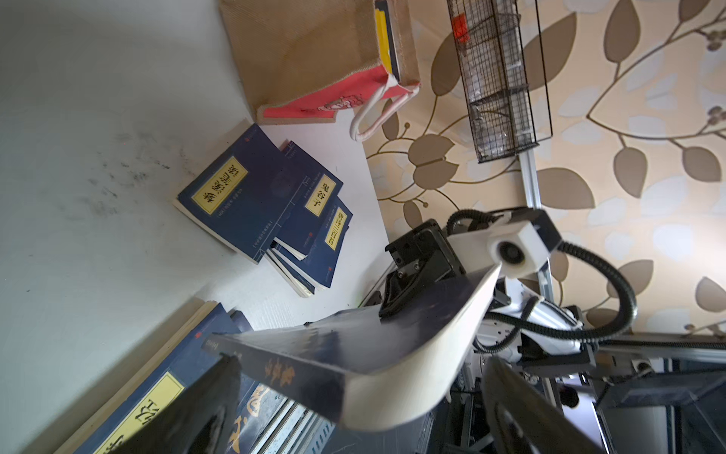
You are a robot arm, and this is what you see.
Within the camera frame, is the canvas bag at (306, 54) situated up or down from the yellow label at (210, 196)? up
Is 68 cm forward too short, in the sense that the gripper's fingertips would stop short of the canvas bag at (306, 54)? no
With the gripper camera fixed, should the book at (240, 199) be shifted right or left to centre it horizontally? right
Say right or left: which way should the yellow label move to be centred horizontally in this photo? right
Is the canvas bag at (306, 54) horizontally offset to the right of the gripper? no
